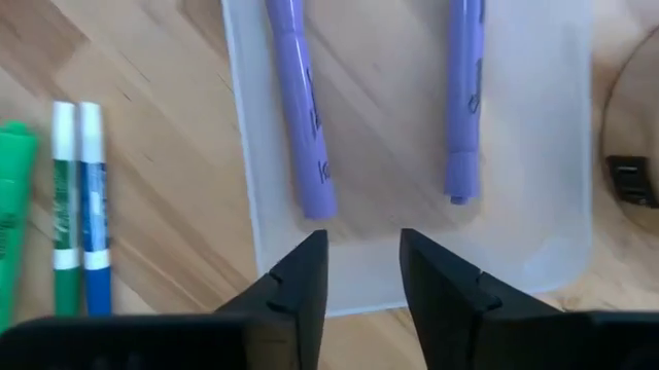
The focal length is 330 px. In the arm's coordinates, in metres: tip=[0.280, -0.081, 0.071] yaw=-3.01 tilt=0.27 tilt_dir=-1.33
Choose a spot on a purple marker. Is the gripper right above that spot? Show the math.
Purple marker: pixel (314, 183)
Where the gripper would land: (359, 205)
Error right in the picture ≈ -0.023 m
Error up in the picture ≈ 0.014 m
Picture right, in the arm's axes = (cos(yaw), sin(yaw)) = (cos(-3.01), sin(-3.01)) = (-0.991, -0.131)
Picture up, in the arm's axes = (-sin(yaw), cos(yaw)) = (0.131, -0.991)
Move = error right × picture right + error up × picture up = -0.023 × (-0.991, -0.131) + 0.014 × (0.131, -0.991) = (0.025, -0.011) m
Target = tip + move = (0.280, -0.081) + (0.025, -0.011) = (0.305, -0.092) m
Length of the move = √(0.025² + (-0.011)²) = 0.027 m
Lined up (within 0.02 m)? 0.027 ≥ 0.02, so no
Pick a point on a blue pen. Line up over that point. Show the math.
Blue pen: pixel (93, 165)
Where the gripper would land: (359, 205)
Error right in the picture ≈ -0.140 m
Error up in the picture ≈ 0.023 m
Picture right, in the arm's axes = (cos(yaw), sin(yaw)) = (cos(-3.01), sin(-3.01)) = (-0.991, -0.131)
Picture up, in the arm's axes = (-sin(yaw), cos(yaw)) = (0.131, -0.991)
Move = error right × picture right + error up × picture up = -0.140 × (-0.991, -0.131) + 0.023 × (0.131, -0.991) = (0.142, -0.004) m
Target = tip + move = (0.280, -0.081) + (0.142, -0.004) = (0.422, -0.085) m
Length of the move = √(0.142² + (-0.004)²) = 0.142 m
Lined up already (within 0.02 m)? 0.142 ≥ 0.02, so no
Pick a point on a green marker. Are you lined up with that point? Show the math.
Green marker: pixel (16, 138)
Where the gripper would land: (359, 205)
Error right in the picture ≈ -0.174 m
Error up in the picture ≈ 0.037 m
Picture right, in the arm's axes = (cos(yaw), sin(yaw)) = (cos(-3.01), sin(-3.01)) = (-0.991, -0.131)
Picture up, in the arm's axes = (-sin(yaw), cos(yaw)) = (0.131, -0.991)
Move = error right × picture right + error up × picture up = -0.174 × (-0.991, -0.131) + 0.037 × (0.131, -0.991) = (0.177, -0.014) m
Target = tip + move = (0.280, -0.081) + (0.177, -0.014) = (0.457, -0.095) m
Length of the move = √(0.177² + (-0.014)²) = 0.178 m
Lined up (within 0.02 m)? 0.178 ≥ 0.02, so no
